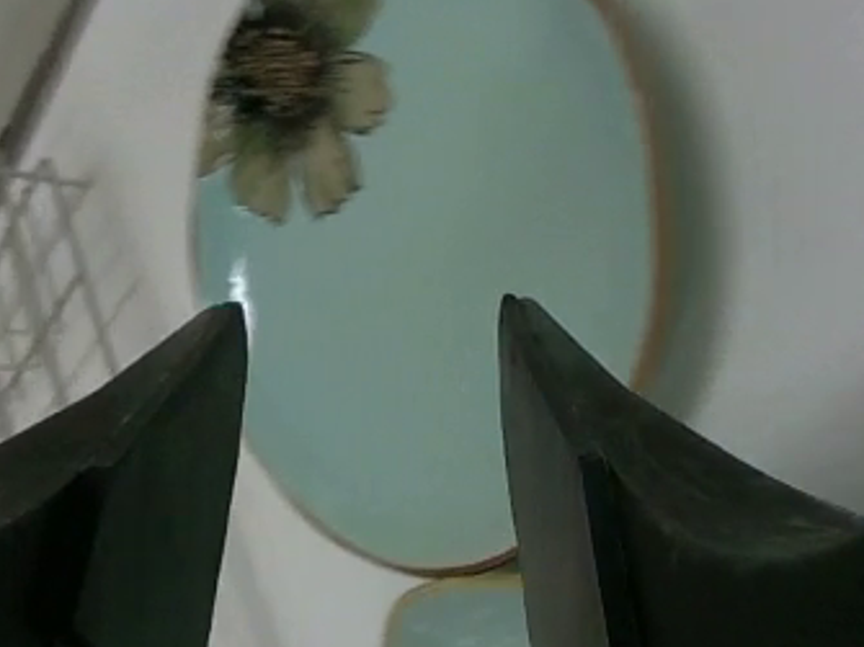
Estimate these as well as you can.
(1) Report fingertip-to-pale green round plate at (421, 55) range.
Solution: The gap is 172 millimetres.
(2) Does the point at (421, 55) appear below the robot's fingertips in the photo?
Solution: No.
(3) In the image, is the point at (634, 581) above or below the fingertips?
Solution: The point at (634, 581) appears below the fingertips in the image.
